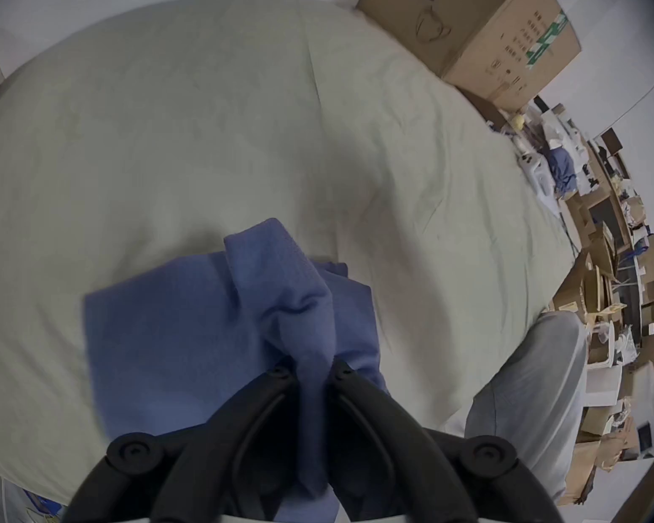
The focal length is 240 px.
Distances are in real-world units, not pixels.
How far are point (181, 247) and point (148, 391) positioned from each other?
4.69 inches

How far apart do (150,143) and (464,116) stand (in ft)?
1.963

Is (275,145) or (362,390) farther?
(275,145)

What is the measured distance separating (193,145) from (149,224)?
3.83 inches

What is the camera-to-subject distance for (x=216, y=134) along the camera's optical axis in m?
0.216

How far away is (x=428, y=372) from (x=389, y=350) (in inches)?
2.19

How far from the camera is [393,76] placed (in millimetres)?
379

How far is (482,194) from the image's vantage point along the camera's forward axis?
13.24 inches

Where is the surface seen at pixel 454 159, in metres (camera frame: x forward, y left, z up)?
(0.337, -0.211, 0.166)

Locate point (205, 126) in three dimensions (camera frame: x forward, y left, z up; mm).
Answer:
(215, 133, 150)

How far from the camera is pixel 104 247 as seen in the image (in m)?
0.150

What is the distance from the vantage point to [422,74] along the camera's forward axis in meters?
0.444

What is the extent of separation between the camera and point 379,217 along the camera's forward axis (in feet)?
0.806

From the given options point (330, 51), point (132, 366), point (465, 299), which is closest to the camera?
point (132, 366)

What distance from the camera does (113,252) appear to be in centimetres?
15.2

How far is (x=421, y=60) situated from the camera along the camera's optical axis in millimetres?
504

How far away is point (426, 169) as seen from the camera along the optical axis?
11.80 inches

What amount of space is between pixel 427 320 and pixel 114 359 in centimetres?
28.1

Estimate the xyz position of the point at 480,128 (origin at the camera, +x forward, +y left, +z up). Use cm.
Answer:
(44.0, -37.2, 31.3)

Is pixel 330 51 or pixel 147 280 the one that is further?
pixel 330 51

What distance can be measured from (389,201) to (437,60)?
58.5 centimetres

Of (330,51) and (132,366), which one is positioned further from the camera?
(330,51)

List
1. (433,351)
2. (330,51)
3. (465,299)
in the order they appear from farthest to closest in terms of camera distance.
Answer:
(330,51), (465,299), (433,351)
